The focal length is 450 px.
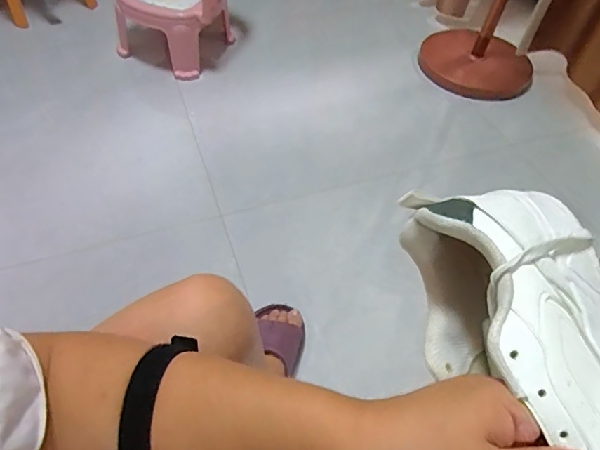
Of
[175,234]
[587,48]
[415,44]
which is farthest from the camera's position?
[415,44]

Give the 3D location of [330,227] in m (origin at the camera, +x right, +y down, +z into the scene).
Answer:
(0.065, 0.002, 1.003)

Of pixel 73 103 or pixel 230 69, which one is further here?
pixel 230 69

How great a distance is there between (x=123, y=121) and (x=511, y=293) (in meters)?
1.17

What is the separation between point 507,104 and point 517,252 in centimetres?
129.2

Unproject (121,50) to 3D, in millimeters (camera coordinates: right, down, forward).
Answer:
(-563, -549, 1347)

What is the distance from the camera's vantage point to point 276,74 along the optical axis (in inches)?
54.58

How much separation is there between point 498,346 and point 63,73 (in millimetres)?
1444

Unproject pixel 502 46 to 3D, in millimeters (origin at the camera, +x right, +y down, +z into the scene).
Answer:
(652, -583, 1458)

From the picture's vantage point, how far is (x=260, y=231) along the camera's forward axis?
38.65 inches

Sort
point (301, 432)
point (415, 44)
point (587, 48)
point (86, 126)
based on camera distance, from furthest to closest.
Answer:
point (415, 44) > point (587, 48) > point (86, 126) > point (301, 432)

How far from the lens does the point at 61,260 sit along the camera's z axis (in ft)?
3.05

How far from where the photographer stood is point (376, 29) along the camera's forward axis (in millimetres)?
1723

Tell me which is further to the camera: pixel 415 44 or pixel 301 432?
pixel 415 44

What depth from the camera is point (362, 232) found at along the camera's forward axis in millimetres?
994

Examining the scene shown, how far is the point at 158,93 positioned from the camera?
4.159 ft

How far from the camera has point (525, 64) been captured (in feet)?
4.79

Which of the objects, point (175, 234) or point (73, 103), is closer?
point (175, 234)

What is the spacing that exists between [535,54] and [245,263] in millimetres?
1174

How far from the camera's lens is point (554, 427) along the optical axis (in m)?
0.24

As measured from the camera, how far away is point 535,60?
4.770 ft

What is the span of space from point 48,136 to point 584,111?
154.5cm

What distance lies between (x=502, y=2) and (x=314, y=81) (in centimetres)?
59.2
